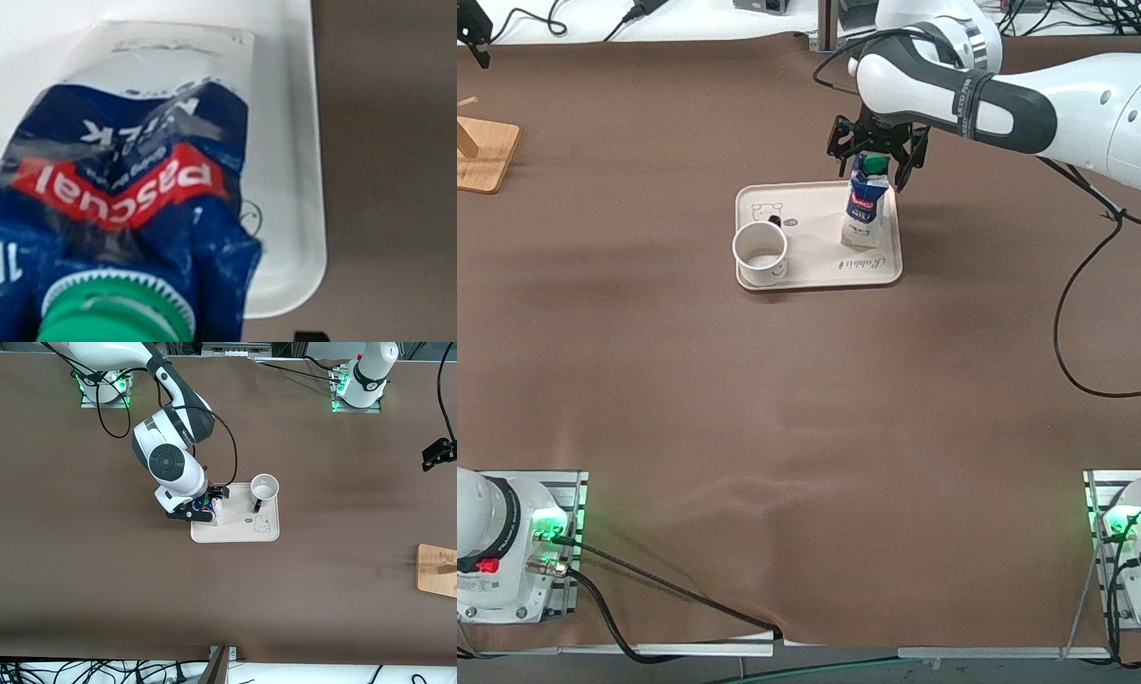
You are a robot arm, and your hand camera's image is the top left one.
(1) is the milk at 116,195 further away than 30 cm from cam
Solution: no
(2) Find which of the spot at pixel 143,122 and the spot at pixel 411,263 lies farther from the camera.
Solution: the spot at pixel 411,263
(3) Between the spot at pixel 165,215 and the spot at pixel 301,309, what's closest to the camera?
Solution: the spot at pixel 165,215
(4) Is distance camera to the spot at pixel 35,226 smaller than 23 cm?
Solution: yes
(5) In this picture, how far from the camera is the spot at pixel 311,208? (in cm)
Solution: 32.4 cm
(6) What's the spatial distance between the milk at 116,195 and the spot at pixel 143,122? (in cm)
Solution: 3.4 cm
(7) Can you estimate how far the spot at pixel 411,263 is from the spot at pixel 35,226? (in cm)
Solution: 25.4 cm
